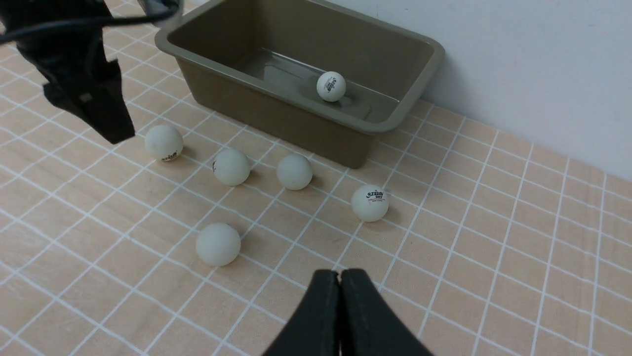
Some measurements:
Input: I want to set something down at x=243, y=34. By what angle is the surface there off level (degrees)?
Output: ~79 deg.
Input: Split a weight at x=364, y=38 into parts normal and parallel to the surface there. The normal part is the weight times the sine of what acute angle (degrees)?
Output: ~8 deg.
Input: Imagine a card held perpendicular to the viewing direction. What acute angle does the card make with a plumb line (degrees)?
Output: ~45 deg.
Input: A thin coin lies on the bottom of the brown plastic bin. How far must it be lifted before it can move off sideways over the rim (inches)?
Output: ~3 inches.
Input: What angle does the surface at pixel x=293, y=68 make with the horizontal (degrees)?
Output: ~2 deg.
